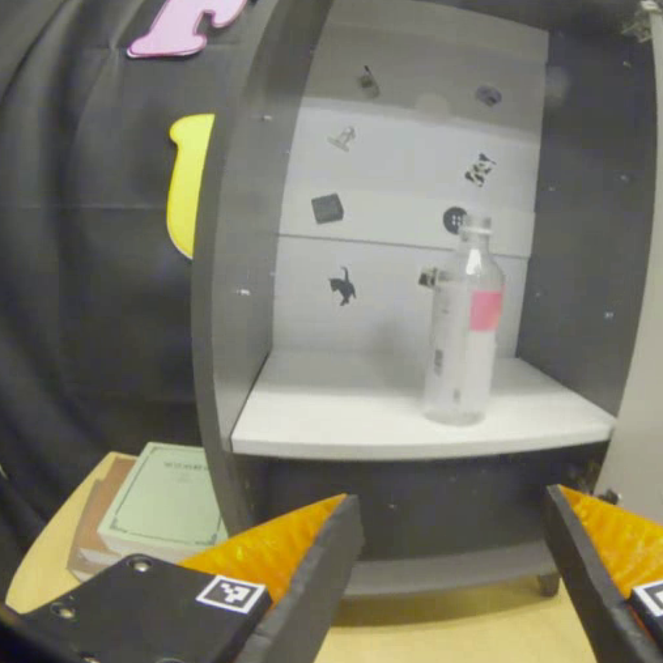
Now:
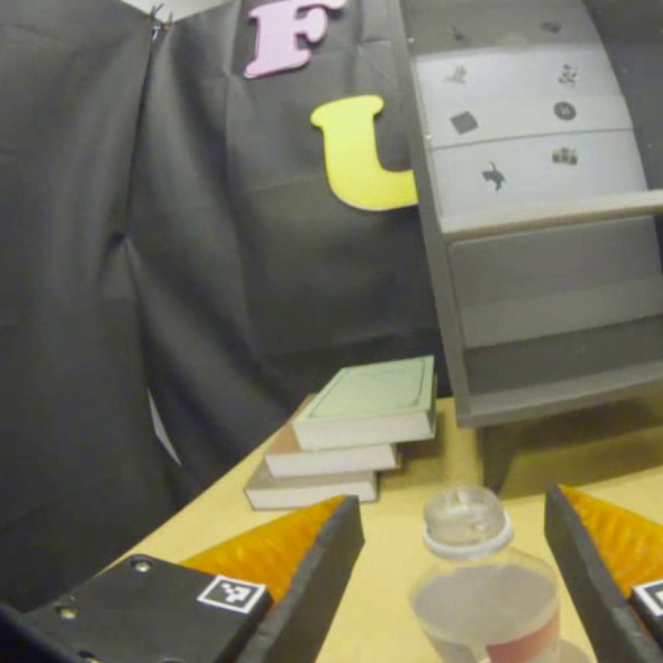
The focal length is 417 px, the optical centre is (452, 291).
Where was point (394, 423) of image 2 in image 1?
hidden
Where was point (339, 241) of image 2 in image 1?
[160, 289]
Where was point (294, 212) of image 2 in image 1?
[123, 243]
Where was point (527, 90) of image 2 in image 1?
[421, 180]
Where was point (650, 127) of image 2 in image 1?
[548, 269]
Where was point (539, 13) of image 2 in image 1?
[483, 73]
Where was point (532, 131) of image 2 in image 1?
[407, 239]
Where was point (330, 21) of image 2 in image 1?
[246, 5]
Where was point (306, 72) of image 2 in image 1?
[189, 66]
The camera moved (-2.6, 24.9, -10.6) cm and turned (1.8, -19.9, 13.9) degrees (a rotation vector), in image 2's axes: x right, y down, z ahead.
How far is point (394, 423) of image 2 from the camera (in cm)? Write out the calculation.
In image 1: hidden, so can't triangulate
Depth ≈ 47.8 cm
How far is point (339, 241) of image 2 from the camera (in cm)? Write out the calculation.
In image 1: (160, 289)
Lens distortion: too large to triangulate
Depth ≈ 86.1 cm
